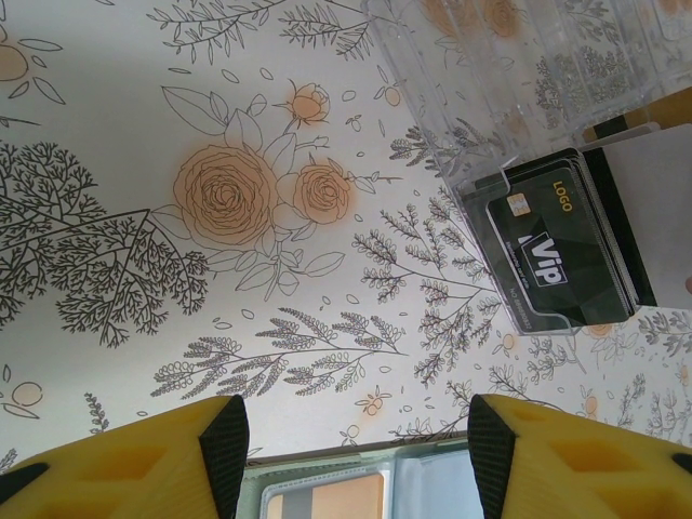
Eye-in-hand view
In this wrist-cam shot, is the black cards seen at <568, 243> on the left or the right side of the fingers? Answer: right
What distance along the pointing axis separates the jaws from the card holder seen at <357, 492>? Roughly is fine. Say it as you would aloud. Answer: five centimetres
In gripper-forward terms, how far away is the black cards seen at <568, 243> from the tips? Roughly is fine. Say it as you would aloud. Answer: twelve centimetres
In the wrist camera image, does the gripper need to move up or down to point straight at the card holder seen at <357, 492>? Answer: down
